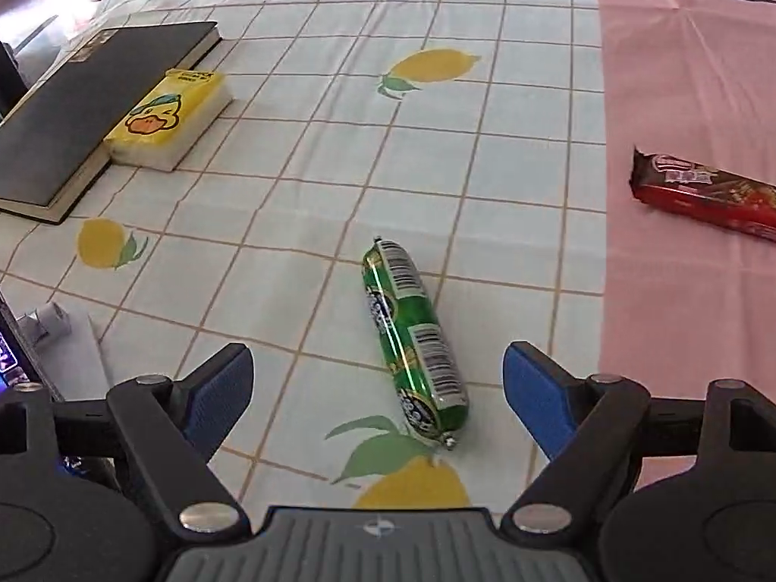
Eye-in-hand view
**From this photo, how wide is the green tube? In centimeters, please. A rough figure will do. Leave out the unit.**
2

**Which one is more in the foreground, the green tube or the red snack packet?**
green tube

